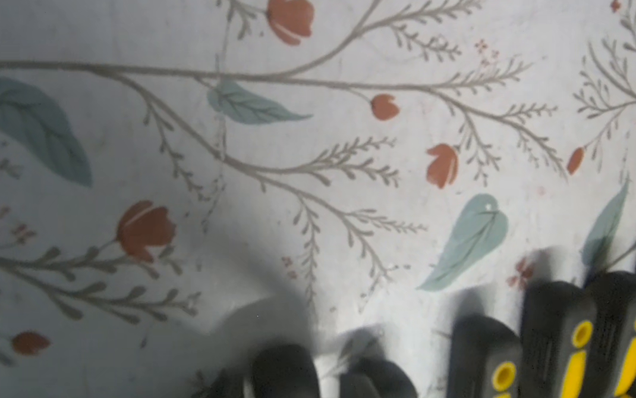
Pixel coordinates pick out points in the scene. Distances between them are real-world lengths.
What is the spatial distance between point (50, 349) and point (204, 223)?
38 millimetres

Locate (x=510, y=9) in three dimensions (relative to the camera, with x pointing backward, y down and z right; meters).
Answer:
(-0.105, -0.046, 0.050)

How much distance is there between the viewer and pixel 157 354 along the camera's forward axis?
0.087 meters

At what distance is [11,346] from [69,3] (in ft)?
0.202

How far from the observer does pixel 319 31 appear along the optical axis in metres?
0.085

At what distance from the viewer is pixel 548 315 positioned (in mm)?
127

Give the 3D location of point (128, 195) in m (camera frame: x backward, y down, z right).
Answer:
(-0.077, -0.001, -0.038)

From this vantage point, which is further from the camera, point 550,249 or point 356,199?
point 550,249

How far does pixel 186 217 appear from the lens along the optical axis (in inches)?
3.26

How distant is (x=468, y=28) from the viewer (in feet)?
0.333

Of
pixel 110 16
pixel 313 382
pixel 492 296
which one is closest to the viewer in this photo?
pixel 110 16

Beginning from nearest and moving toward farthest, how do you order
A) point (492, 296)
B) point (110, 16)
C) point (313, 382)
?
point (110, 16) → point (313, 382) → point (492, 296)

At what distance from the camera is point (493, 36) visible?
0.345ft

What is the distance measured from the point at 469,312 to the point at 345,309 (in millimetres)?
43

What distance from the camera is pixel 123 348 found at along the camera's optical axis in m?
0.084

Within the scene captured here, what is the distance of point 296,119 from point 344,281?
4.0 centimetres

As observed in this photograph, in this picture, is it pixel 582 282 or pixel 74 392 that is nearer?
pixel 74 392

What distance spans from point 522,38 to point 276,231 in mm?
81

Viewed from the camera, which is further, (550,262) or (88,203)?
(550,262)

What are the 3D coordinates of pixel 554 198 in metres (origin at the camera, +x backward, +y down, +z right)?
(-0.129, -0.001, 0.072)

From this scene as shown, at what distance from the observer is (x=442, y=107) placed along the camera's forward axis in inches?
4.08

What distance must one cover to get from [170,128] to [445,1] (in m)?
0.071

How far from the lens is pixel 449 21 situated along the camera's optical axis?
99mm
